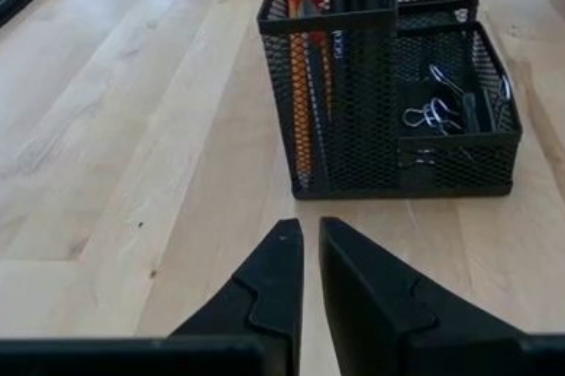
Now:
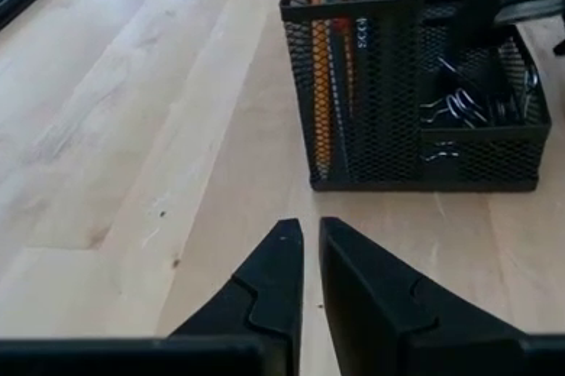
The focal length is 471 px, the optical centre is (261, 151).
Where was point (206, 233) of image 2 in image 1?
[184, 243]
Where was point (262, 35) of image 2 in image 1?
[241, 47]
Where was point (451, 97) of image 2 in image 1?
[427, 106]
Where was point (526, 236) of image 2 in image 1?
[493, 241]
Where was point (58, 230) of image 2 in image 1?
[37, 243]
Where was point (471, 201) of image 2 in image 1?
[441, 208]
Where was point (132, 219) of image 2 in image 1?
[111, 230]
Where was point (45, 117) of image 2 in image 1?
[25, 130]
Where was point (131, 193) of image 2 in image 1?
[110, 204]
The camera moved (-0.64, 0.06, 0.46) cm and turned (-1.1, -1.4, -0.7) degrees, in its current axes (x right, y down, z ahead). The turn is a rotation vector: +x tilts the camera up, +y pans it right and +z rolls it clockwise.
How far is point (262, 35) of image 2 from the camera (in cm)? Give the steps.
In image 1: (241, 47)
Lens distortion: small
Corrected for the turn = (241, 47) rotated by (1.1, 1.4, 0.7) degrees = (254, 37)
Shift in x = 254 - 262 = -8 px, too small to triangulate
Estimated depth ~ 37.2 cm
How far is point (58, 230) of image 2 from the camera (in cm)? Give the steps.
In image 1: (37, 243)
Lens distortion: small
Corrected for the turn = (37, 243) rotated by (1.1, 1.4, 0.7) degrees = (51, 230)
Shift in x = 51 - 58 = -7 px, too small to triangulate
Estimated depth ~ 25.4 cm
